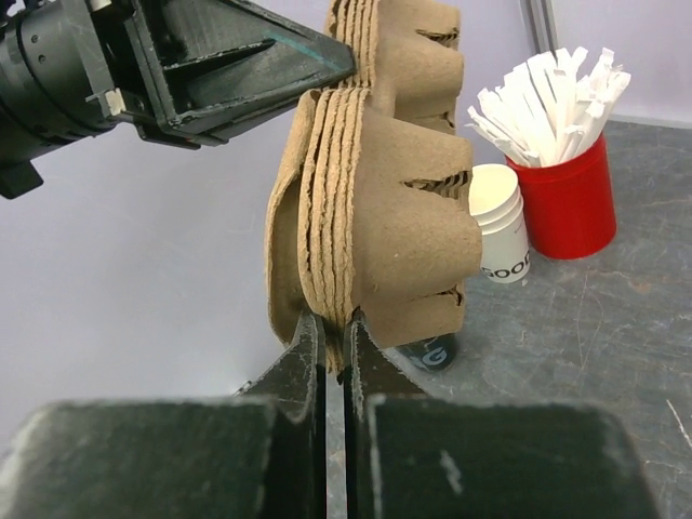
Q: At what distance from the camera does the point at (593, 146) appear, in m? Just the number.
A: 0.439
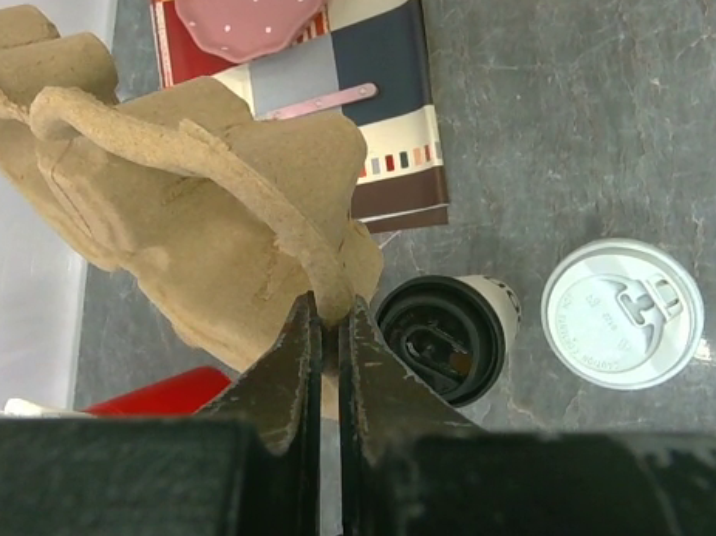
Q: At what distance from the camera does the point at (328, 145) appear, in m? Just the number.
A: 0.153
